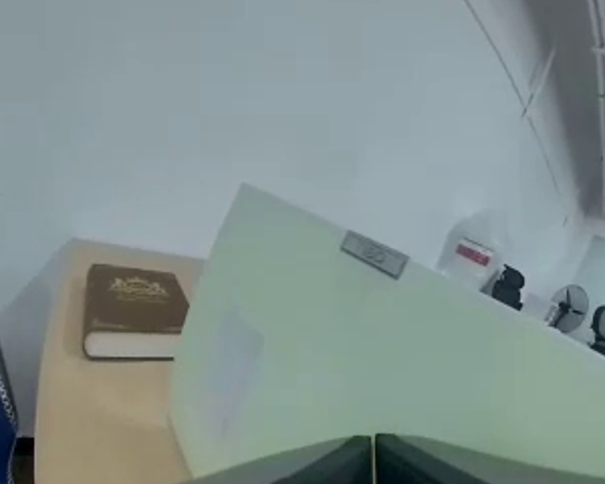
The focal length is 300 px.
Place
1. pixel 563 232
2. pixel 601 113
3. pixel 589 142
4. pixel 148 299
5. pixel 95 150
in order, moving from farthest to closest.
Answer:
pixel 563 232, pixel 589 142, pixel 601 113, pixel 95 150, pixel 148 299

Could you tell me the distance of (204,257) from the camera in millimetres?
924

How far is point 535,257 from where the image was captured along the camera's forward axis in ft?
8.876

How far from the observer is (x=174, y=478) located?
0.788 ft

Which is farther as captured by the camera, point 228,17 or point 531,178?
point 531,178

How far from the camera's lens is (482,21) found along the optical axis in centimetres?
116.8

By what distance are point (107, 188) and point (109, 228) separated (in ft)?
0.337

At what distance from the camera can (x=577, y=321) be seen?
3203 millimetres

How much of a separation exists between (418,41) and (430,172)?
1.873 feet

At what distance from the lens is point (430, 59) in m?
1.099

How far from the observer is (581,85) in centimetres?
196.7

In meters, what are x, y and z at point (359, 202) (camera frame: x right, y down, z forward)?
(0.220, -0.156, 1.174)

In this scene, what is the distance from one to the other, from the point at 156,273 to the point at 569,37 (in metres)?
3.011

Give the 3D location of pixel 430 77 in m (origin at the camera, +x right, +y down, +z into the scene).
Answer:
(0.504, -0.704, 1.135)

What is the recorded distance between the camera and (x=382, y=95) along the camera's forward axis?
1053mm

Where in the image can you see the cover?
(380, 343)

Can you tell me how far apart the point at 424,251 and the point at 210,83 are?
48.95 inches

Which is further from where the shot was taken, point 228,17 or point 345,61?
point 345,61
